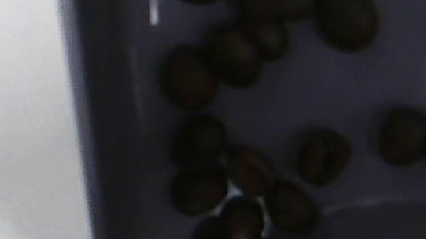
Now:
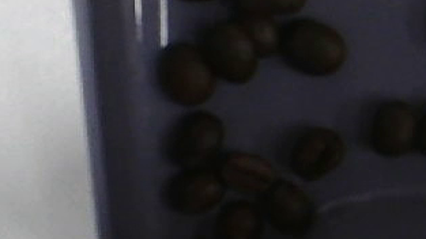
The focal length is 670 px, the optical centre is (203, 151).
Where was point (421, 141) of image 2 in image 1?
moved
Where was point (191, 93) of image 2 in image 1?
moved
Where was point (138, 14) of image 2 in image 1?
moved
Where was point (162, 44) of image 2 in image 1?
moved
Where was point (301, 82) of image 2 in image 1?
moved
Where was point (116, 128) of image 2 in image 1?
moved
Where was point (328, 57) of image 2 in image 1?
moved
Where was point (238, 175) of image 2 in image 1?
moved
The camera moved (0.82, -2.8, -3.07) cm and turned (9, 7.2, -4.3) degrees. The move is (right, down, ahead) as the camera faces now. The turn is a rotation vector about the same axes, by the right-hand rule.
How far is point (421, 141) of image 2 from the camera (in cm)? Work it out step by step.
Match in image 1: it moved, so can't triangulate
Depth by eye ~ 11.4 cm
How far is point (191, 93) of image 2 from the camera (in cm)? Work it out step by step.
Match in image 1: it moved, so can't triangulate
Depth by eye ~ 10.9 cm
